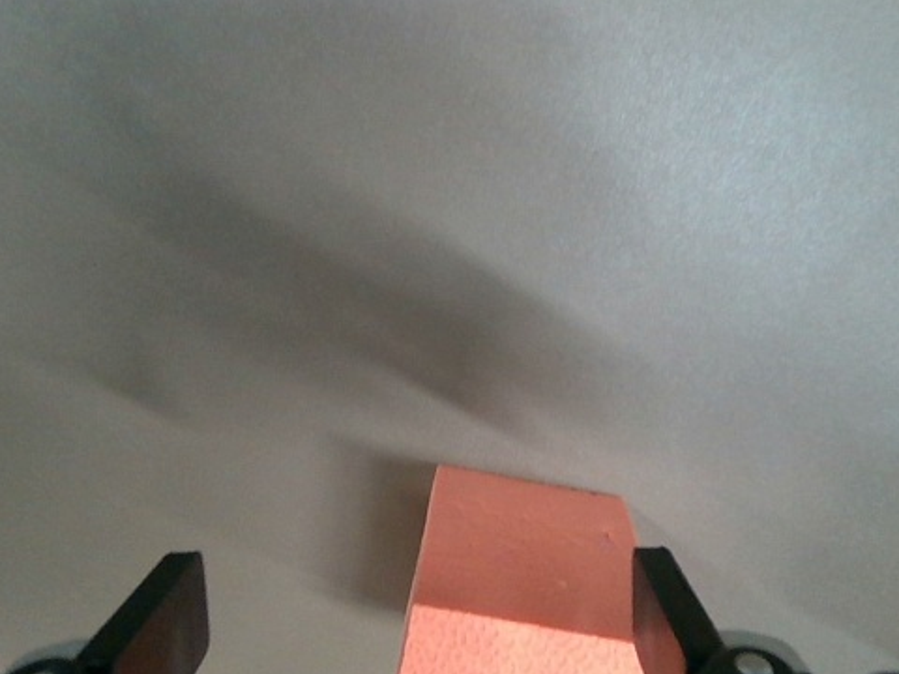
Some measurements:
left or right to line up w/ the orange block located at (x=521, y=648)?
Right.
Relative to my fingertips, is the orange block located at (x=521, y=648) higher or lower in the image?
Lower.
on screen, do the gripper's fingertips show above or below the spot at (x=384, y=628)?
Above.
